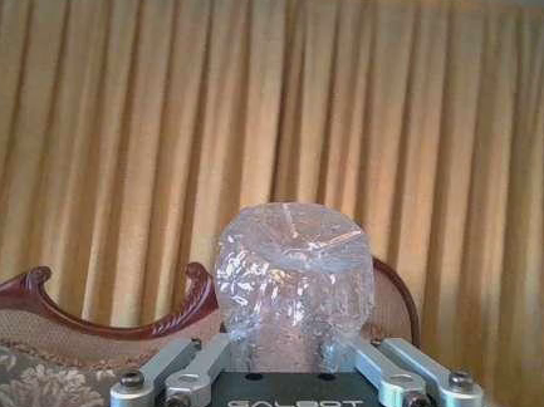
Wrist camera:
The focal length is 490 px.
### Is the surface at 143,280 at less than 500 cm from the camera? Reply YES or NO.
YES.

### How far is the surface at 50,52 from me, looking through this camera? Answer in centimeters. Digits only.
235.6

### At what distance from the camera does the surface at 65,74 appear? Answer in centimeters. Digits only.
235.0

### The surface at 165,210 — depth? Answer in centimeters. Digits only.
231.1

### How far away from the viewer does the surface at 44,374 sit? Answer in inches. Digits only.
57.0

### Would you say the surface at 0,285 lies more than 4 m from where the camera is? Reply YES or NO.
NO.

